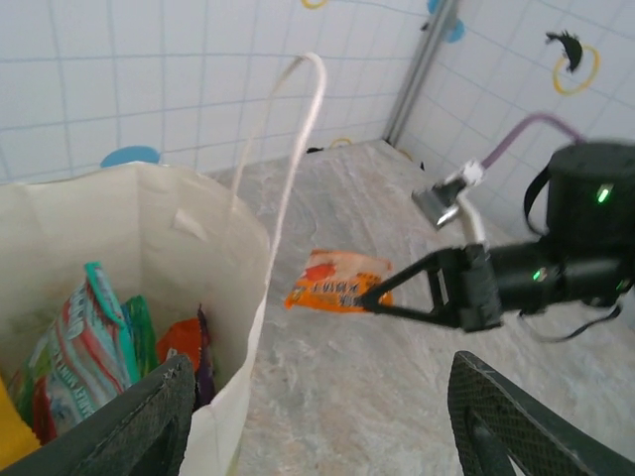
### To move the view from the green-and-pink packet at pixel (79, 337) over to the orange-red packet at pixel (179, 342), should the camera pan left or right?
right

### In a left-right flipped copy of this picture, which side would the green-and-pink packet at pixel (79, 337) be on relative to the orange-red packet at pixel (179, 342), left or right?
right

